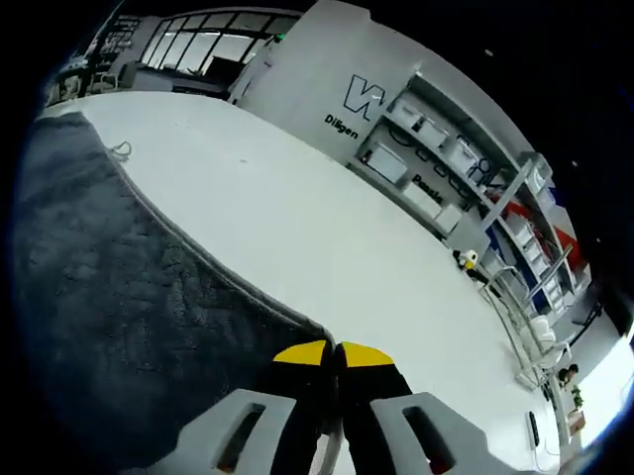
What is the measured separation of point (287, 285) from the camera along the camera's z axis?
0.594 ft

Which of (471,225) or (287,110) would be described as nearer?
(471,225)

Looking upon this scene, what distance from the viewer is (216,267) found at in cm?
13.9

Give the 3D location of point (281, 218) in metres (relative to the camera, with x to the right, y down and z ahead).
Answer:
(-0.060, -0.036, 0.260)

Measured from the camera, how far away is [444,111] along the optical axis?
1736 mm

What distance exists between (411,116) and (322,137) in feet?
3.671

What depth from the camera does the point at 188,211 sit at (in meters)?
0.172

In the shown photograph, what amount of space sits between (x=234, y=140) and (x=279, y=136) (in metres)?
0.323

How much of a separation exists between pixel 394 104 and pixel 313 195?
2.140 metres

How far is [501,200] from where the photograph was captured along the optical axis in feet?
5.055

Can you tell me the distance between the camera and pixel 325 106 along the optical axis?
6.996ft

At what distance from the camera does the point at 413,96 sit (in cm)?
183.5

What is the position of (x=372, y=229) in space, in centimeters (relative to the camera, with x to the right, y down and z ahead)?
(9.0, -3.7, 42.7)

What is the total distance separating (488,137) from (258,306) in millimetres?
2331

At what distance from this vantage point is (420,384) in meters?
0.166

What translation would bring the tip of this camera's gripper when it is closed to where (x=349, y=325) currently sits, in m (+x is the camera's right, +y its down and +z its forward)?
(0.007, 0.017, 0.057)

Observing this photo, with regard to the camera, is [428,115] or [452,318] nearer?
[452,318]

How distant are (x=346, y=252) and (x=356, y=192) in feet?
1.148

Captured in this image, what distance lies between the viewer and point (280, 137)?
26.38 inches

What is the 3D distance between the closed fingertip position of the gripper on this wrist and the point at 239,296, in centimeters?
7.7

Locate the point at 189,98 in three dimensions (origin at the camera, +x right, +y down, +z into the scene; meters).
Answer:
(-0.559, -0.596, 0.538)

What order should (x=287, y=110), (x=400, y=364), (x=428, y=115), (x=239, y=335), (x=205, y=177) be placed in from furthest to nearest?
(x=287, y=110)
(x=428, y=115)
(x=205, y=177)
(x=400, y=364)
(x=239, y=335)

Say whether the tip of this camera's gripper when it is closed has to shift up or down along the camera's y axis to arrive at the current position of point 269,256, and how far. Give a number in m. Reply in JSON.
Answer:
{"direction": "up", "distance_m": 0.046}

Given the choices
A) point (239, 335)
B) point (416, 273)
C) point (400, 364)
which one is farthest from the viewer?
point (416, 273)

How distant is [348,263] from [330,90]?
2.589m

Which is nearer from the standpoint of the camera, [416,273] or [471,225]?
[416,273]

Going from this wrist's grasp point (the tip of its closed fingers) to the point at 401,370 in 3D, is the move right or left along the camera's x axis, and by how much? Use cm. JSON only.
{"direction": "right", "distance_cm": 5.9}
